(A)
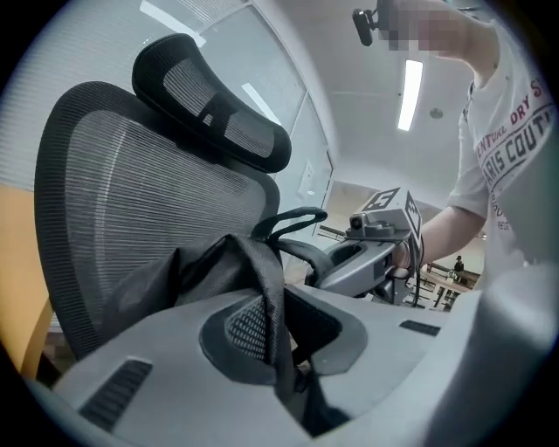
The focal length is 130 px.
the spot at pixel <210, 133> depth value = 209mm.
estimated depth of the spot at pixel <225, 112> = 225mm.
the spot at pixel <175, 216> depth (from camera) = 210mm.
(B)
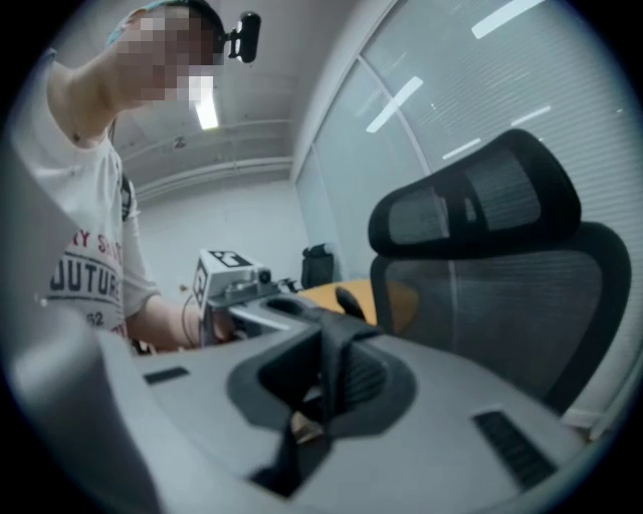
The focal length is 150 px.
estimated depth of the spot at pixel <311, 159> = 1763mm.
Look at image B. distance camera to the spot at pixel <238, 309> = 139mm.
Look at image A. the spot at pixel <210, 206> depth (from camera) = 272mm.
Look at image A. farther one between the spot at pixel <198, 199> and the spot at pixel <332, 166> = The spot at pixel <332, 166>.
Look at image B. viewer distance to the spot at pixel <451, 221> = 221mm.
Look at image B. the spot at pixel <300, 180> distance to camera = 2341mm.
